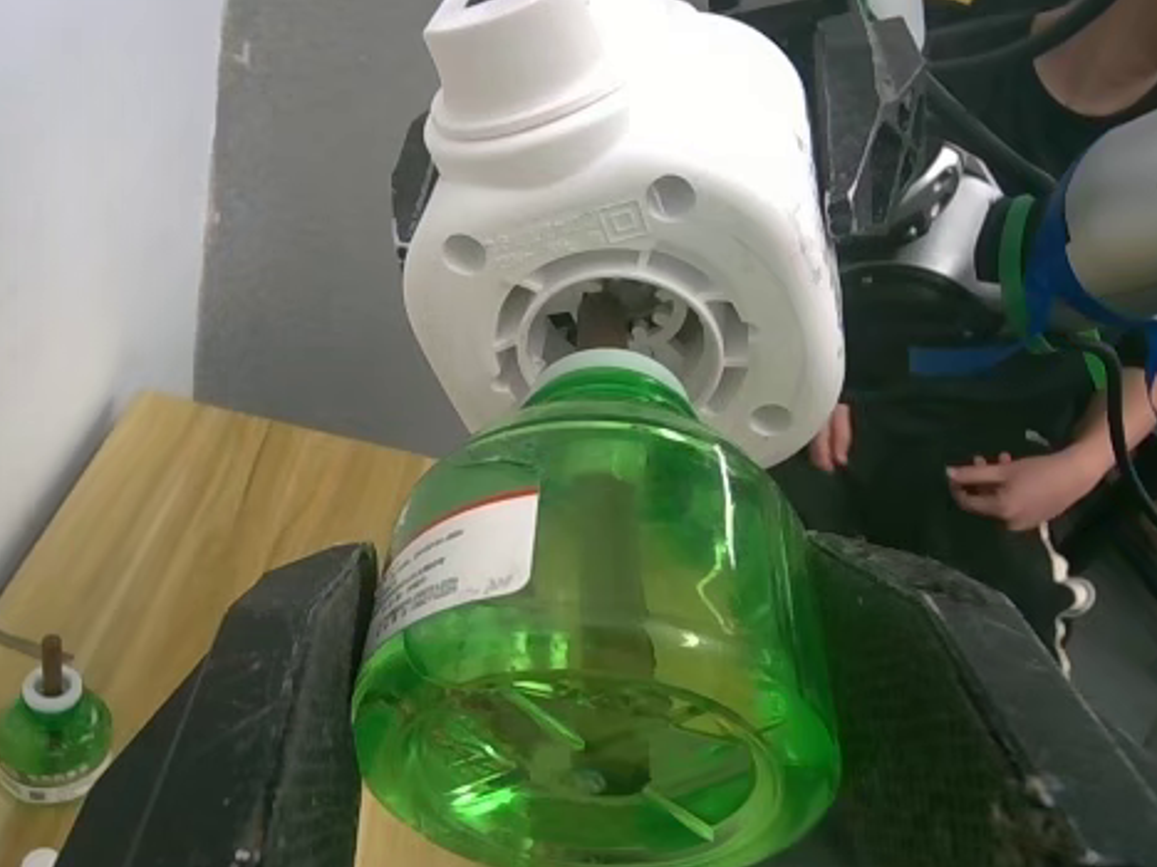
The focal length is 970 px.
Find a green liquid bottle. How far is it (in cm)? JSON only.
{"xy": [583, 615], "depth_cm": 7.6}
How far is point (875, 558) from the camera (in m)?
0.086
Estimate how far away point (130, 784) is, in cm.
6.3
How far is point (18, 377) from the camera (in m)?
0.441
